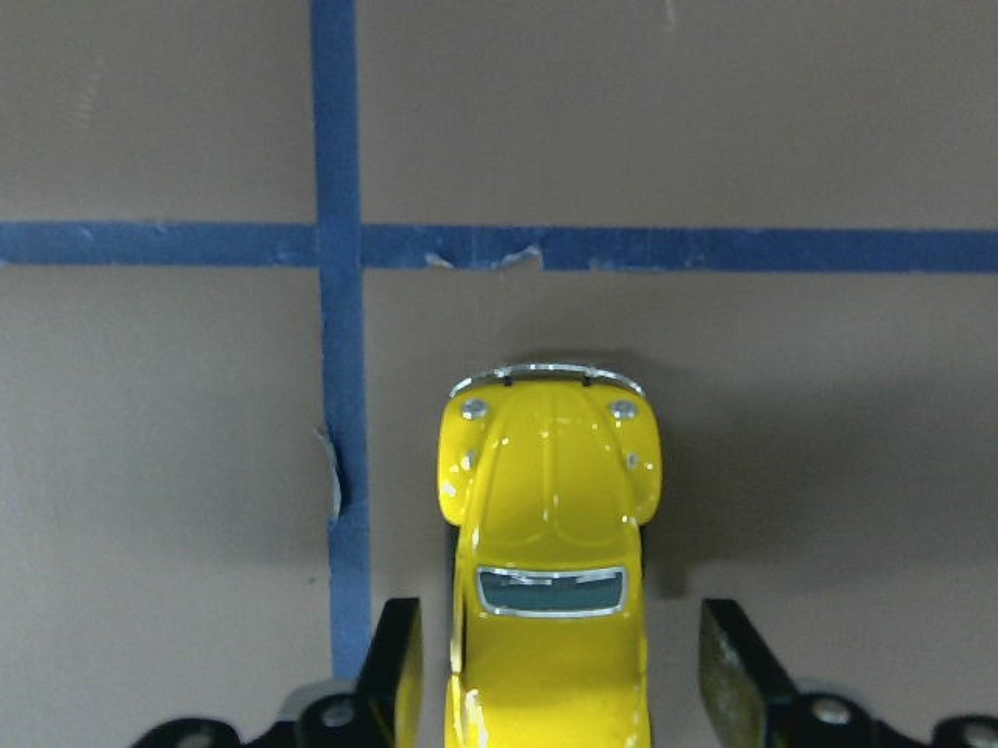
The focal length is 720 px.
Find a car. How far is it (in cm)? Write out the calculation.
Pixel: (549, 466)
Edges: (454, 555), (641, 555)
Size in pixels = 641 − 454 = 187 px
Physical size ≈ 3.9 cm
Depth = focal length × physical size ÷ size in pixels = 720 × 3.9 ÷ 187 = 15.0 cm
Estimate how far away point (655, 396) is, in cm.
17.5
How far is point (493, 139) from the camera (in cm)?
16.6
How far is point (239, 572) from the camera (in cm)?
18.2
